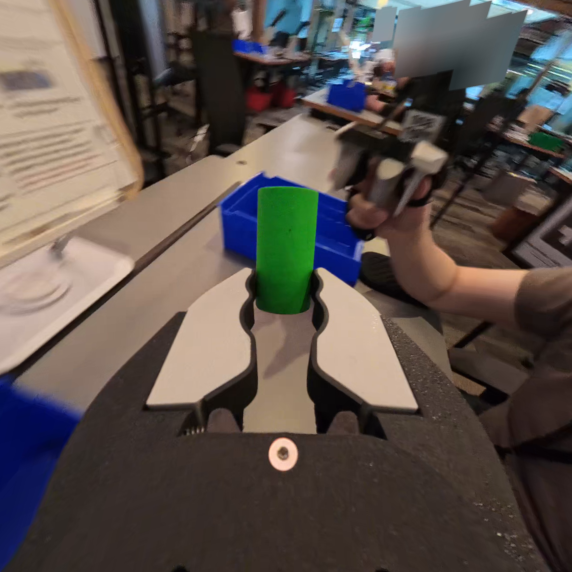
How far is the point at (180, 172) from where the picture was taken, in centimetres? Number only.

69.8

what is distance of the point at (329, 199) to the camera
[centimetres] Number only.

57.7

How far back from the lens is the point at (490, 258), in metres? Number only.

2.289

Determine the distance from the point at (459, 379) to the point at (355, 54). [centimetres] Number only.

241.2

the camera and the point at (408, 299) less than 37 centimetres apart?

No.

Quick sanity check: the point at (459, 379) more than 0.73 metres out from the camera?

Yes.

